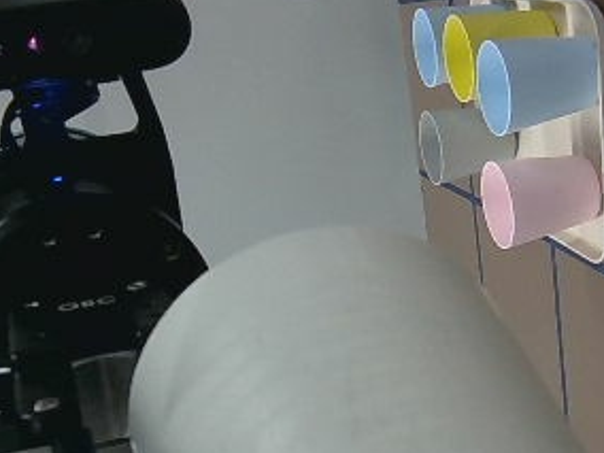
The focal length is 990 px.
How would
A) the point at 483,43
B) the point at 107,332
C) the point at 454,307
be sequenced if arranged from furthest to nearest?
1. the point at 483,43
2. the point at 107,332
3. the point at 454,307

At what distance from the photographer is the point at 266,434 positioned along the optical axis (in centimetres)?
13.9

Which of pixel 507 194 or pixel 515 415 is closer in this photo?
pixel 515 415

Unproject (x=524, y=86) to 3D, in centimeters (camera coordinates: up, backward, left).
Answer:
(10.8, -77.9, -17.2)

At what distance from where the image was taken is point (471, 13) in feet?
3.035

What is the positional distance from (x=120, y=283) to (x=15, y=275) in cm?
2.9

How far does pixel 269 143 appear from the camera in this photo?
2179 mm

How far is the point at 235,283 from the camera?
165 millimetres

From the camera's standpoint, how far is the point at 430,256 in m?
0.174

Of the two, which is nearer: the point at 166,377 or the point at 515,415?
the point at 515,415

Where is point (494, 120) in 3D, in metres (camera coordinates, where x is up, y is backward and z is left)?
(0.086, -0.815, -0.157)

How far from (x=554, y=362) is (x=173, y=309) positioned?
2.936 feet

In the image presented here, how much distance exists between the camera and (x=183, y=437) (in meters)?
0.153

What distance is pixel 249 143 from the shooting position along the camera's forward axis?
7.139 feet

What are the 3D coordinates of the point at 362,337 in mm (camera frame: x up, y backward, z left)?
(-17, -147, -9)

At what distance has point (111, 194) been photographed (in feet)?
0.951

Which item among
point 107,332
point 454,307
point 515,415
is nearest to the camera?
point 515,415

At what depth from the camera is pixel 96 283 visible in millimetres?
282

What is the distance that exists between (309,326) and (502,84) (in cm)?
67.4

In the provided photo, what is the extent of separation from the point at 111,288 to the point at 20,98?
0.059 metres

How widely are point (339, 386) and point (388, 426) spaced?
1.1 centimetres

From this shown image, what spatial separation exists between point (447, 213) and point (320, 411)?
117.0cm
